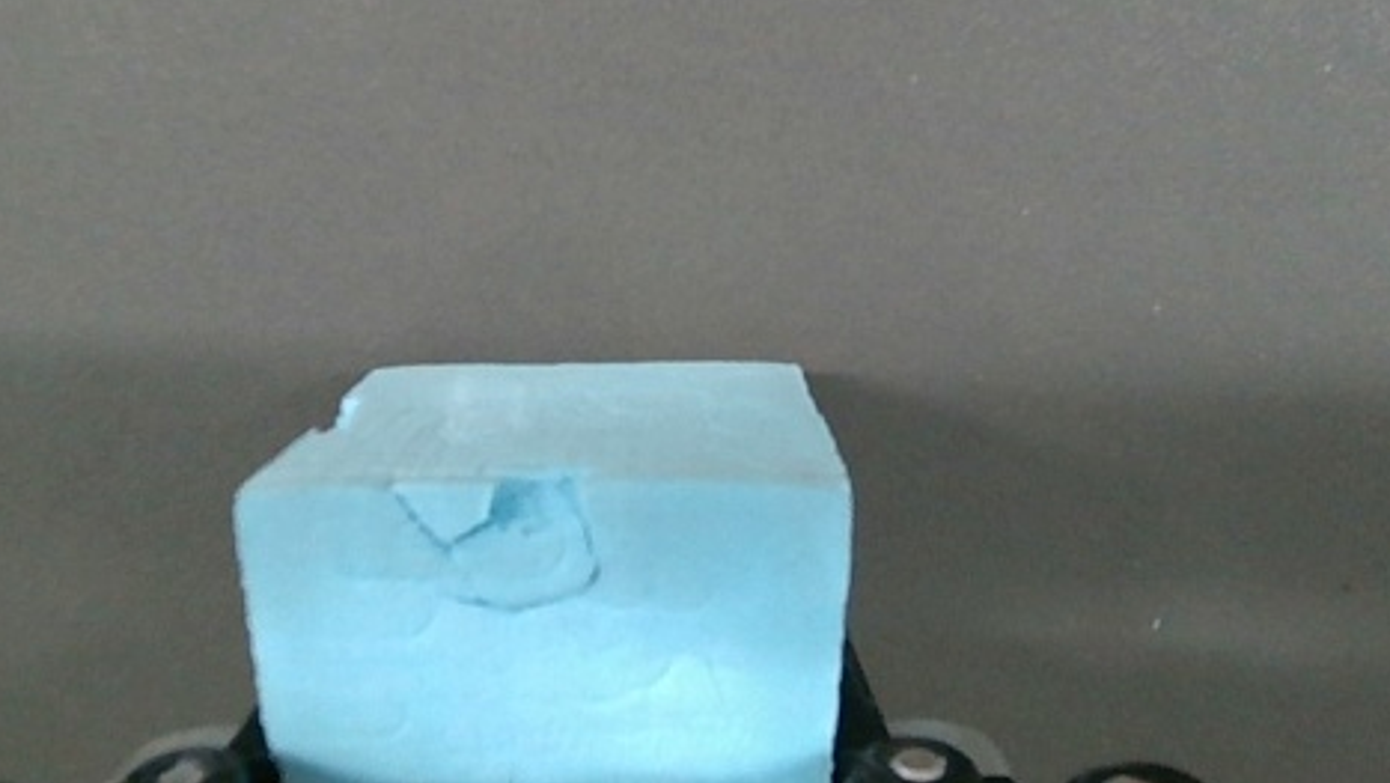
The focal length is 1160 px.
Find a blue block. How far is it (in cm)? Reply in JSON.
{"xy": [546, 590], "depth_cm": 11.6}
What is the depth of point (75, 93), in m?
0.18
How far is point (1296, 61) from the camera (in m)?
0.17
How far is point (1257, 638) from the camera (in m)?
0.19
